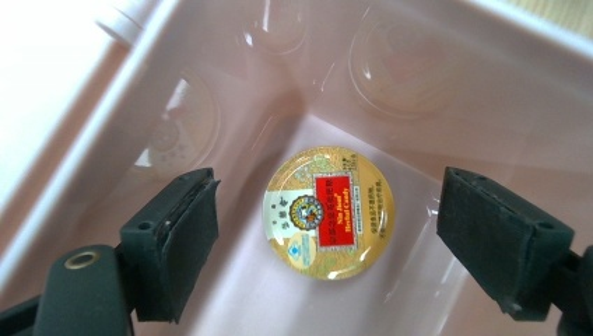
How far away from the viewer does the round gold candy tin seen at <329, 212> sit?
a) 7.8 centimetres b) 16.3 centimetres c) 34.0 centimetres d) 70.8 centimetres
b) 16.3 centimetres
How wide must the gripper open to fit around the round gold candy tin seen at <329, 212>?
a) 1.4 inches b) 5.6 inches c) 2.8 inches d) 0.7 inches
c) 2.8 inches
